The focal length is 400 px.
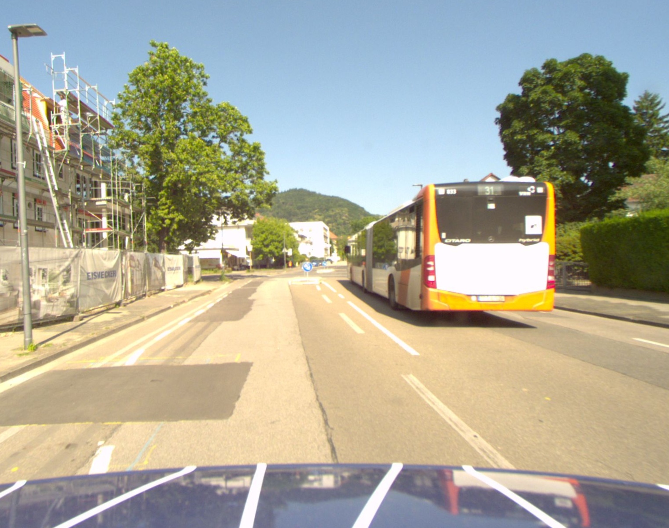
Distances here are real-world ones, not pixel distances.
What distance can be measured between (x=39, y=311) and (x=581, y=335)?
38.5 ft

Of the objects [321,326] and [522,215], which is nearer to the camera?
[522,215]

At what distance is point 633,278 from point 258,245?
5113 centimetres

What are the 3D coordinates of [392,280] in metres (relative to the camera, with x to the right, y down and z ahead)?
(1.44, 0.48, 11.84)

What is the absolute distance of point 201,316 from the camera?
12.2m

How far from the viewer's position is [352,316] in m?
11.1

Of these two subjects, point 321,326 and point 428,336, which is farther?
point 321,326

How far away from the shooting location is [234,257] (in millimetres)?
61466

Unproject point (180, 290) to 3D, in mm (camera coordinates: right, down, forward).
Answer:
(-9014, 1521, 21663)

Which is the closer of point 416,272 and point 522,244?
point 522,244

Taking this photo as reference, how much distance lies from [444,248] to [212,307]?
9390 mm

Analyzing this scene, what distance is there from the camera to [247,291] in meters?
21.7

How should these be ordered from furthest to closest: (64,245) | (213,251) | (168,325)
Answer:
(213,251) → (64,245) → (168,325)

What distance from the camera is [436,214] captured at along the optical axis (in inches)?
320

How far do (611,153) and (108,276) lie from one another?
1179 inches

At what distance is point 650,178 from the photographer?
14.6 metres

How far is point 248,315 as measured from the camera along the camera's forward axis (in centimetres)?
1193

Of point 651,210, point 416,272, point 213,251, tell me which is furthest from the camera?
point 213,251

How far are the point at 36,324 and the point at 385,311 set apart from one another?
924 cm

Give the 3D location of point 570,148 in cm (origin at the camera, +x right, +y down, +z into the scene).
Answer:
(1216, -623, 2439)

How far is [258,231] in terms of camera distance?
6081 cm

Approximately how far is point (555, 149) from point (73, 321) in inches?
1001

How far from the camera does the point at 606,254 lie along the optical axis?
49.2 ft
